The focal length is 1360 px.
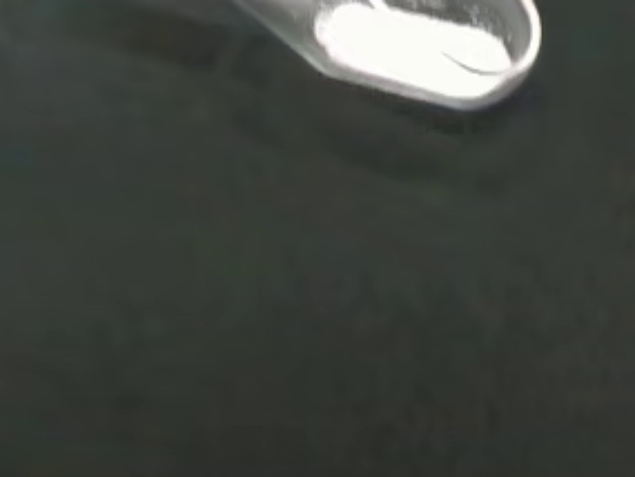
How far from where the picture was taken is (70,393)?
11.03 inches

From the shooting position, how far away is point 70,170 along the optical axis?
0.306 metres

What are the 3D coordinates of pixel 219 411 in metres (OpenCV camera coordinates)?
(-0.020, 0.035, 0.279)

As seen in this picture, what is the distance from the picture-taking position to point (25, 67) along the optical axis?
0.319 metres

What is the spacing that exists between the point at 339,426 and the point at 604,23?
12.5 cm

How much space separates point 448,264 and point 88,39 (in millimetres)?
100

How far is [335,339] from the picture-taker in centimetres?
28.7

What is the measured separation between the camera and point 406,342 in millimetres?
287

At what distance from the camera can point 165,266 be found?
29.5 cm

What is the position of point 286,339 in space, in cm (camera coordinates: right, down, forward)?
(-0.6, 2.1, 28.7)

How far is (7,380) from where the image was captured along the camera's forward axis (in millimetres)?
282

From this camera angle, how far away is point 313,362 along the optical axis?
28.5 cm

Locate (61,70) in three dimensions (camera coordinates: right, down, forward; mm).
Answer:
(-58, -38, 319)

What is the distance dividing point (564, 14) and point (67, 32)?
11.9cm

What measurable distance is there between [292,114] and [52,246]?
6.1 cm

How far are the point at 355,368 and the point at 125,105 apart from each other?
0.270 ft

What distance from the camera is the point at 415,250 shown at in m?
0.298

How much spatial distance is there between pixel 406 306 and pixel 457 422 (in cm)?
2.8
